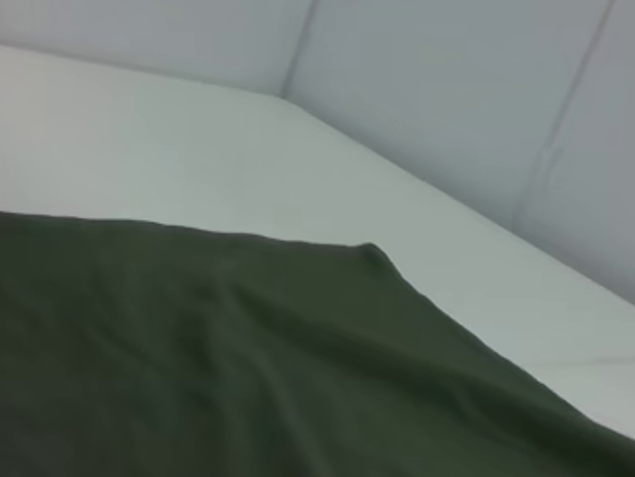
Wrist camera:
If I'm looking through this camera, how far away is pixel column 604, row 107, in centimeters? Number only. 107.8
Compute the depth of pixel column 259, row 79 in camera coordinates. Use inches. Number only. 51.0
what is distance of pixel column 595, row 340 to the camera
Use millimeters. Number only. 856
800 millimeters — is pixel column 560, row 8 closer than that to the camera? No.
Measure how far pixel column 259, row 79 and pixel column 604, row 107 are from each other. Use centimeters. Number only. 40.9
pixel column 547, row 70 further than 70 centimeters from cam Yes.
